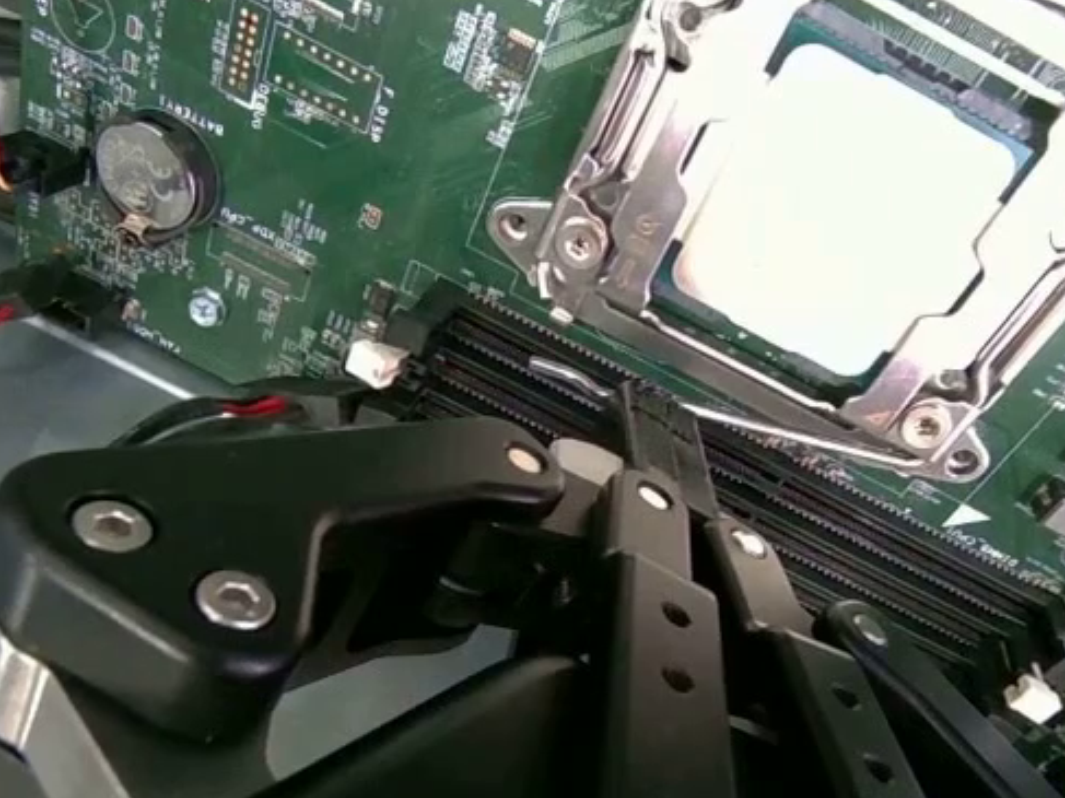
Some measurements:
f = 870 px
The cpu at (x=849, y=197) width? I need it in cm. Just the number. 4.4
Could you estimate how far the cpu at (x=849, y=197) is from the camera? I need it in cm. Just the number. 13.4
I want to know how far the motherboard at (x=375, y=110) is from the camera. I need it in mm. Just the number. 150
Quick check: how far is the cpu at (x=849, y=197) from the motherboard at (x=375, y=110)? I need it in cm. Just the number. 8.2
